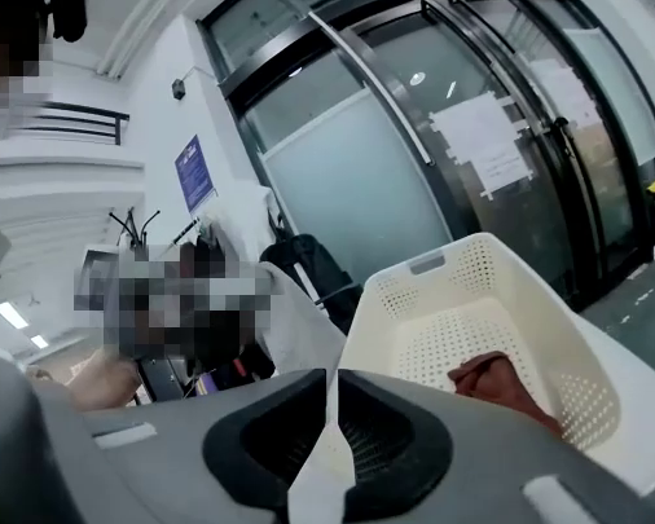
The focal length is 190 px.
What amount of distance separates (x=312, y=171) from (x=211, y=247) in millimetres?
798

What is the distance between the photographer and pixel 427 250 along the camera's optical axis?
108.9 cm

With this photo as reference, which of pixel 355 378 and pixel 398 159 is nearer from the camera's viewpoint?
pixel 355 378

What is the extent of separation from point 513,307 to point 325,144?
1301mm

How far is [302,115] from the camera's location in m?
1.23

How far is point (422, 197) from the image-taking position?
1049mm

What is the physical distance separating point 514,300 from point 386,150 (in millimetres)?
1114

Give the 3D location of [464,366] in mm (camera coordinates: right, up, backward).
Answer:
(200, -152, -229)

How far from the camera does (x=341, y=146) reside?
3.788 ft

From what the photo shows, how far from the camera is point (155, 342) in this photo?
0.13 m

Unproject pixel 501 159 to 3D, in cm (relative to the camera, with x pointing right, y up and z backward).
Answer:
(98.4, 59.8, -82.6)

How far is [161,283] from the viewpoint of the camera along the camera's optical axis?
136 millimetres

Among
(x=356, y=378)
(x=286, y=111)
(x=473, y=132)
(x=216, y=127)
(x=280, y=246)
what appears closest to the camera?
(x=356, y=378)

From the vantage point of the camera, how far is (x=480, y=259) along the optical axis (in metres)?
0.32

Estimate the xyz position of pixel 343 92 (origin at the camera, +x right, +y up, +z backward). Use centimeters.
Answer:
(10.4, 116.4, -111.3)

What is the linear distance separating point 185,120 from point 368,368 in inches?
72.06

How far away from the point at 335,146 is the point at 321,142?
0.346 ft

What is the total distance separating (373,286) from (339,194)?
93.1 centimetres

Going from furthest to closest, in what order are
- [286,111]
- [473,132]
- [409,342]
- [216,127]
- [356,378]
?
1. [286,111]
2. [216,127]
3. [473,132]
4. [409,342]
5. [356,378]

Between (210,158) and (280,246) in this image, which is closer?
(280,246)

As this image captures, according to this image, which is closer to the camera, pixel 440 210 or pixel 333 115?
pixel 440 210

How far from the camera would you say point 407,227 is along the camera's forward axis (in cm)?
110.7

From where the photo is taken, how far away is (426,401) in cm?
5.9
